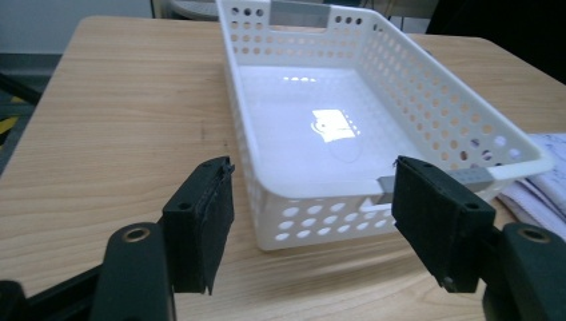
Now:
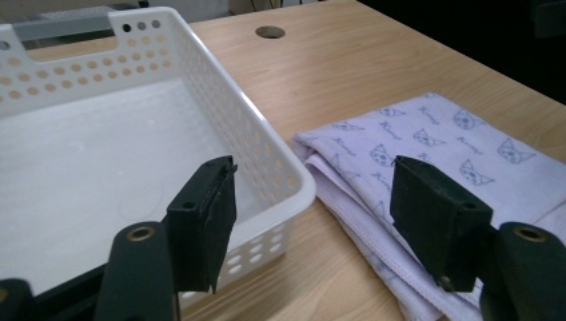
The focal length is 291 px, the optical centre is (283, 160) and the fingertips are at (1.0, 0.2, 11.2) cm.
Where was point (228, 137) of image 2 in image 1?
[418, 120]
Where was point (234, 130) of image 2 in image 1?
[433, 114]
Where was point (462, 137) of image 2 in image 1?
out of view
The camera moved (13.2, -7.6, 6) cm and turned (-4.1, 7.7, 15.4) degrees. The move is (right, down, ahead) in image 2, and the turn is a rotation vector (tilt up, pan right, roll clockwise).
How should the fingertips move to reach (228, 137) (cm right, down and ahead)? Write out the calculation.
In image 1: (418, 120)
Lens distortion: small
Corrected for the turn = (418, 120) rotated by (4.1, -7.7, -15.4) degrees = (358, 73)
Shift in x = 358 - 228 = 130 px
Pixels from centre = 358 - 283 = 75 px
Depth = (focal length * move right - pixels from centre * move ahead) / shift = (291 * 13.2 - 75 * 6) / 130 = (3841.2 - 450) / 130 = 3391.2 / 130 = 26.1 cm
Right of the camera = (x - centre x) * depth / focal length = (228 - 283) * 26.1 / 291 = -4.9 cm
Down from the camera = (y - centre y) * depth / focal length = (137 - 160) * 26.1 / 291 = -2.1 cm
From the fingertips = (right, down, depth) - fingertips = (-4.9, -2.1, 26.1) - (1.0, 0.2, 11.2) = (-5.9, -2.3, 14.9) cm
If I closed now, would that point be between the fingertips? no
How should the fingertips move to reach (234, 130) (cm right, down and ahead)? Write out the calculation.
In image 1: (433, 114)
Lens distortion: small
Corrected for the turn = (433, 114) rotated by (4.1, -7.7, -15.4) degrees = (370, 64)
Shift in x = 370 - 234 = 136 px
Pixels from centre = 370 - 283 = 87 px
Depth = (focal length * move right - pixels from centre * move ahead) / shift = (291 * 13.2 - 87 * 6) / 136 = (3841.2 - 522) / 136 = 3319.2 / 136 = 24.4 cm
Right of the camera = (x - centre x) * depth / focal length = (234 - 283) * 24.4 / 291 = -4.1 cm
Down from the camera = (y - centre y) * depth / focal length = (130 - 160) * 24.4 / 291 = -2.5 cm
From the fingertips = (right, down, depth) - fingertips = (-4.1, -2.5, 24.4) - (1.0, 0.2, 11.2) = (-5.1, -2.7, 13.2) cm
If I closed now, would that point be between the fingertips? no
